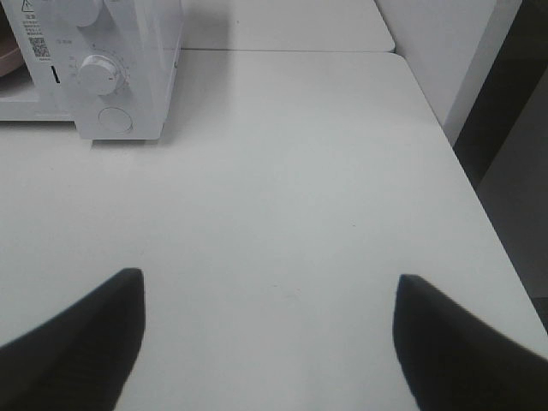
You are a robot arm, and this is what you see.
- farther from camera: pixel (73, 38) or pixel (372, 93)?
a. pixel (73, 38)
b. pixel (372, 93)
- b
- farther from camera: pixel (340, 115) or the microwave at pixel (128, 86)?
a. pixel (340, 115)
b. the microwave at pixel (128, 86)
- a
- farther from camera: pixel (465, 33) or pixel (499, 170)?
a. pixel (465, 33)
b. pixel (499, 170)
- b
